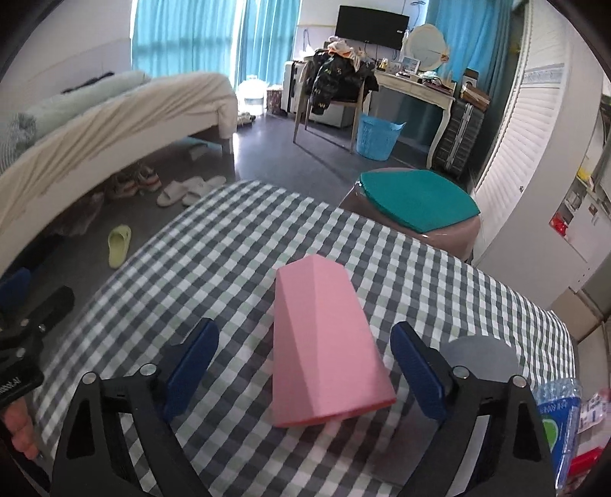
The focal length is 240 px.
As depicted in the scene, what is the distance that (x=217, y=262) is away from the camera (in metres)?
0.199

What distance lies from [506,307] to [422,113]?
2301mm

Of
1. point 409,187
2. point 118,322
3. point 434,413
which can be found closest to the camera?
point 434,413

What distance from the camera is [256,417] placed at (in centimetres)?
12.1

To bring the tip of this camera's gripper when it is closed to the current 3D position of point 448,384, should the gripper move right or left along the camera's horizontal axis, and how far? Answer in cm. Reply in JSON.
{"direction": "right", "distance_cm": 4.8}

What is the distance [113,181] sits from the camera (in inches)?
39.75

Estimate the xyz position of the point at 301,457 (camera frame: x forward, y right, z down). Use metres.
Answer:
(0.106, -0.003, 0.123)

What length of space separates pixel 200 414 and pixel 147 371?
0.268 feet

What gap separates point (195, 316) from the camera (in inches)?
6.34

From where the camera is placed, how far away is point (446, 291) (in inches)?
8.10

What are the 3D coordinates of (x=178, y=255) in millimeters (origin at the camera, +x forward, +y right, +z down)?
(197, -120, -2)

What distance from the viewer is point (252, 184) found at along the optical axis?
0.289 metres

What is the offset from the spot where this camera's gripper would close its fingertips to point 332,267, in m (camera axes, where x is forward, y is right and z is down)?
(0.017, 0.015, -0.030)

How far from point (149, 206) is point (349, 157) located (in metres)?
1.393

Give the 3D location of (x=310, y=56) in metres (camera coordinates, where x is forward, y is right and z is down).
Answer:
(1.191, 0.024, -1.384)

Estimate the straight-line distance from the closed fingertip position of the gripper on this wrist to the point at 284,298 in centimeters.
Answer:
2.0

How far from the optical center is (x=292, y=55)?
2076 millimetres

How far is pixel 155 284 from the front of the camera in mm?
173

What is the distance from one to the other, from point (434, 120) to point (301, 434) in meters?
2.441

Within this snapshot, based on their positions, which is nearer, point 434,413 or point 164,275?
point 434,413

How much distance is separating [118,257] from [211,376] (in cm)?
96.6

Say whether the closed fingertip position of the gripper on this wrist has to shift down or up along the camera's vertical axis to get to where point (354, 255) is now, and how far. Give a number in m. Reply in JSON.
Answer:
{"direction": "up", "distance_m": 0.038}

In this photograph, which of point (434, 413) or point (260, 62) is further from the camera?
point (260, 62)

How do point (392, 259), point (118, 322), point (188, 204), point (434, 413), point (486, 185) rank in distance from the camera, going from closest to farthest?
1. point (434, 413)
2. point (118, 322)
3. point (392, 259)
4. point (188, 204)
5. point (486, 185)

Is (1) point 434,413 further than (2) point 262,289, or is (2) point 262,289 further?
(2) point 262,289

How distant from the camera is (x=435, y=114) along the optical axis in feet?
5.428

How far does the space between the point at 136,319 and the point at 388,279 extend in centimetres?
22.2
